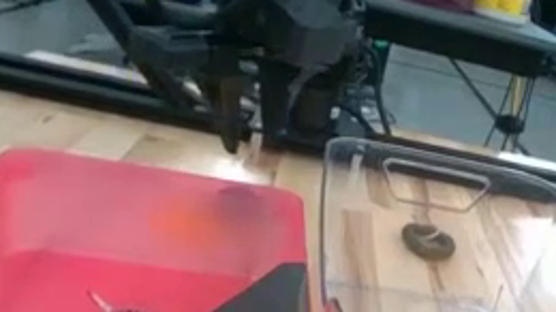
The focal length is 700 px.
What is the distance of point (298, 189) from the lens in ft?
2.158

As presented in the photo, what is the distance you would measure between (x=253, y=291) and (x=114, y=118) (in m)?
0.675

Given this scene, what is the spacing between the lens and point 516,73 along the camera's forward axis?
3.595 feet

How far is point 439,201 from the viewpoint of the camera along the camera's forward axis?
701mm

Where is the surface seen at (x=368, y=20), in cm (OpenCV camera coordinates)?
(14.7, -21.4, 108.7)

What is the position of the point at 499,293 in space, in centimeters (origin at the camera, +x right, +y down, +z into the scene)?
(17.8, 11.1, 53.2)

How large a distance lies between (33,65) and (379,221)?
43.2 cm

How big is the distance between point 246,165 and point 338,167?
10.6 centimetres

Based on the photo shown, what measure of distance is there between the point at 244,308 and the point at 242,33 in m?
0.430

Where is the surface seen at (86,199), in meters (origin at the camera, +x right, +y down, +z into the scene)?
(-0.120, 0.028, 0.466)

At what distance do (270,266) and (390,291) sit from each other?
9.7 cm

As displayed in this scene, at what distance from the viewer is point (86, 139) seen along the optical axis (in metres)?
0.677

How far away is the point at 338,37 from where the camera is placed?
0.487 metres

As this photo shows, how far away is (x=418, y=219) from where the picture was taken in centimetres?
64.6

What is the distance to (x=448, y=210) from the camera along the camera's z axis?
68.5cm

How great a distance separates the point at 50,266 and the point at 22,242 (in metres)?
0.025

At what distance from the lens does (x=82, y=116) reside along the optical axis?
737 millimetres

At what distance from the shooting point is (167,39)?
1.557 ft
